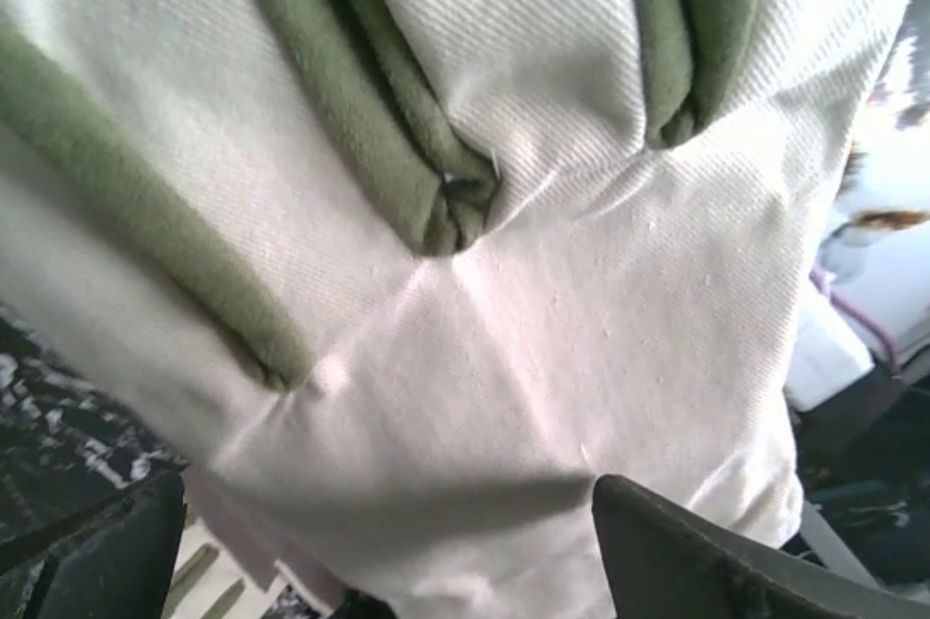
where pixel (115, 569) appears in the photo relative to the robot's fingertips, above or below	below
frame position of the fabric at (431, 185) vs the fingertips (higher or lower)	higher
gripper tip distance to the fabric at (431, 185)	0.071 m
